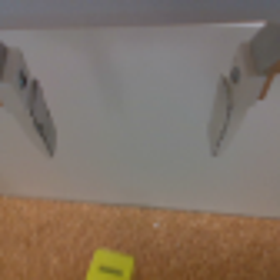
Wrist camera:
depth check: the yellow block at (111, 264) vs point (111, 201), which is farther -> Point (111, 201).
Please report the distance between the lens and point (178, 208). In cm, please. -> 39.6 cm.
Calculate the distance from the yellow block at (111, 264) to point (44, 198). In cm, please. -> 15.1 cm.
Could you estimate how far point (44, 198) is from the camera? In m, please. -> 0.407 m.
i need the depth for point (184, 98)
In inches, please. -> 10.8 in.
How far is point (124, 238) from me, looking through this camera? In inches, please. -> 14.9 in.
